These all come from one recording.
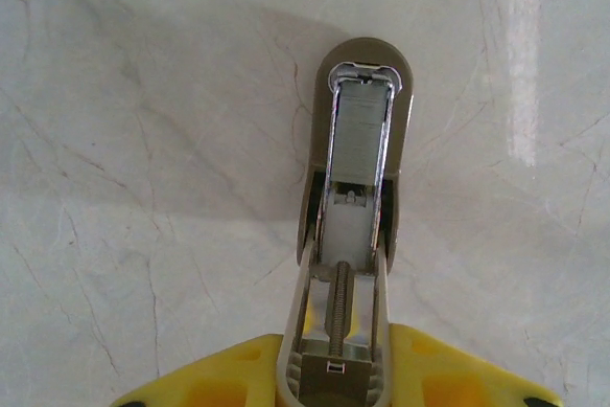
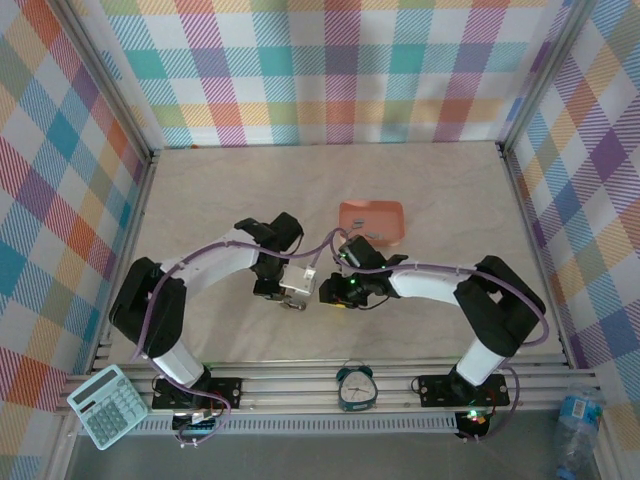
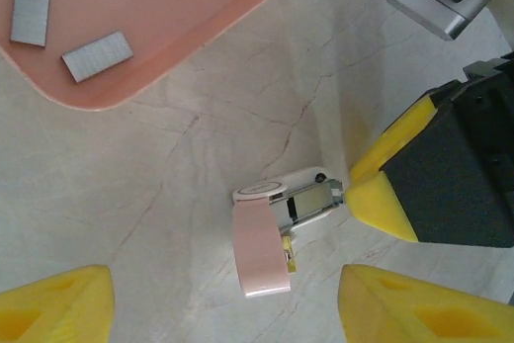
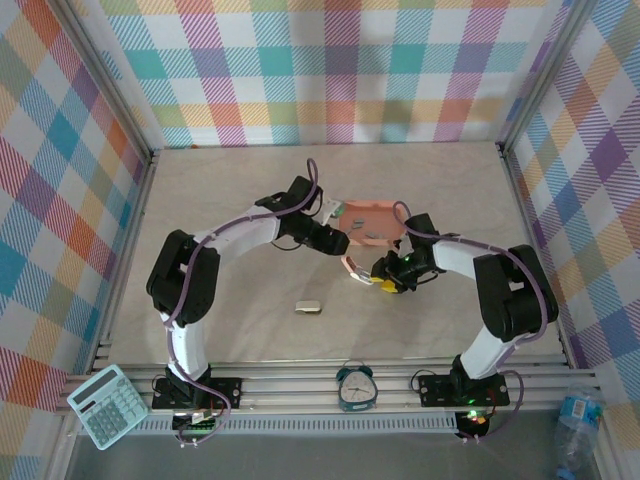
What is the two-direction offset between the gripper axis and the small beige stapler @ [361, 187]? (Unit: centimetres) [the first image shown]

0.8 cm to the right, 2.7 cm up.

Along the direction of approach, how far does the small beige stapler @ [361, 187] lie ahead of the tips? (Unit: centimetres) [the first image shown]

3.2 cm.

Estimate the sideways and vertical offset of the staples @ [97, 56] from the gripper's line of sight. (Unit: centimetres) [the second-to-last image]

5.2 cm to the left, 3.3 cm up.

